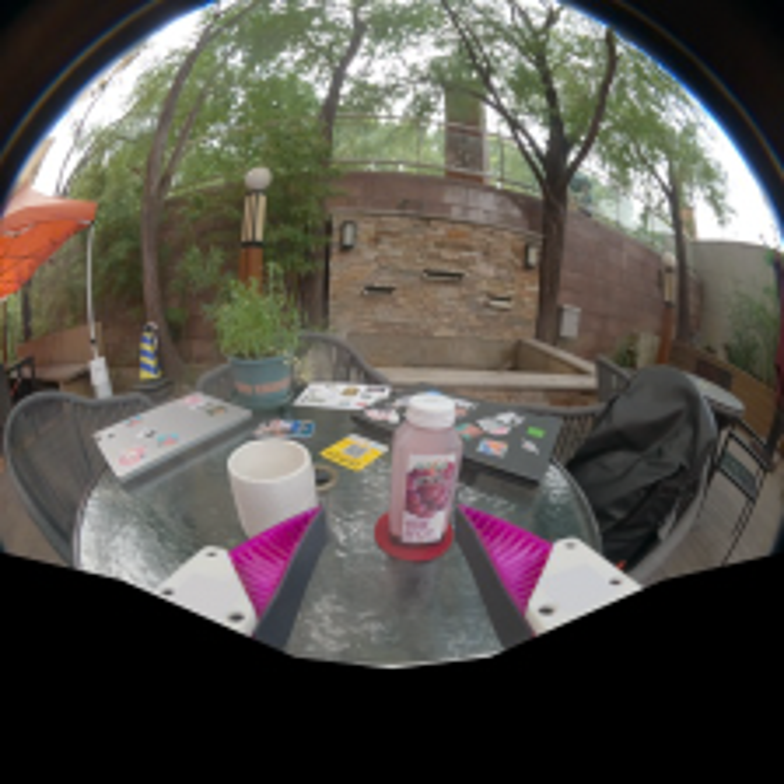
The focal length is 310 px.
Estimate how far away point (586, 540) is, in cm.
28.6
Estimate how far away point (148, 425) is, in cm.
44.8
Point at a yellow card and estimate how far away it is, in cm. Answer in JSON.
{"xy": [355, 453], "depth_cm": 48.3}
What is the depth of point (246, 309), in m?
0.563
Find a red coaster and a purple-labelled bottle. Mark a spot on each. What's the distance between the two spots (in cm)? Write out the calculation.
Red coaster: at (386, 540), depth ≈ 30.7 cm
Purple-labelled bottle: at (421, 502), depth ≈ 27.3 cm
Difference across the image ≈ 6.9 cm
Depth difference = 30.7 - 27.3 = 3.4 cm
Distance = √(difference across the image² + depth difference²) = √(6.9² + 3.4²) = 7.7 cm
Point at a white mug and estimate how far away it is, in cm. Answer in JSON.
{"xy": [274, 481], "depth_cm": 25.2}
